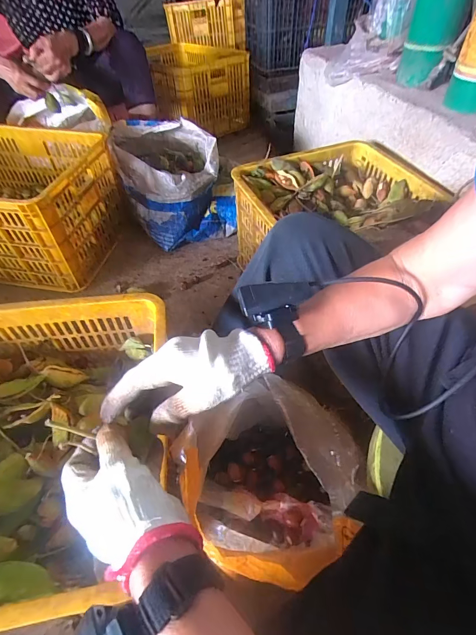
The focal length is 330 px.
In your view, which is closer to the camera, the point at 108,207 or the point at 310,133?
the point at 108,207

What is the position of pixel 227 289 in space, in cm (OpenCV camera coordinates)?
(-3.2, -9.1, 107.3)

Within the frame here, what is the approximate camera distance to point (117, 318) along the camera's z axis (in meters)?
0.626

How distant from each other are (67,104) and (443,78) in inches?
48.04

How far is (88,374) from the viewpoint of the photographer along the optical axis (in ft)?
2.226

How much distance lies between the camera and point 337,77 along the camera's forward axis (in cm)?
111.1

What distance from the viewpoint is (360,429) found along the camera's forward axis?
75.6 centimetres

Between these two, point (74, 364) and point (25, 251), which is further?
point (25, 251)

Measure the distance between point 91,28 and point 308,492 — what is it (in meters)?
1.560

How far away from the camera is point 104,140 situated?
1.060 m

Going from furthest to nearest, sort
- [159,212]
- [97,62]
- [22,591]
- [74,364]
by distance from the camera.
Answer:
[97,62] > [159,212] > [74,364] > [22,591]

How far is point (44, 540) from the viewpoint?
47.2 centimetres

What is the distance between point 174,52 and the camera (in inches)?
81.40

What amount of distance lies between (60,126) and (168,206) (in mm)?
606

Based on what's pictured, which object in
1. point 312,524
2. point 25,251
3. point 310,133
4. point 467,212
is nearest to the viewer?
point 467,212

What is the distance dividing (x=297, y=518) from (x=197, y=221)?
0.976 metres

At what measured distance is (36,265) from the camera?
1.013 m

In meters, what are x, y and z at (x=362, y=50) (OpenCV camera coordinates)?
(0.394, -0.847, 1.055)

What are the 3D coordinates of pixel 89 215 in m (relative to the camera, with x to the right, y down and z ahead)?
(-0.474, -0.325, 1.065)

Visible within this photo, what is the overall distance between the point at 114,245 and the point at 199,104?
102.2 cm

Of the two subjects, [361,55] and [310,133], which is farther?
[310,133]

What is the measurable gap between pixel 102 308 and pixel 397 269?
18.84 inches

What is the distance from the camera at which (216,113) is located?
182.4cm
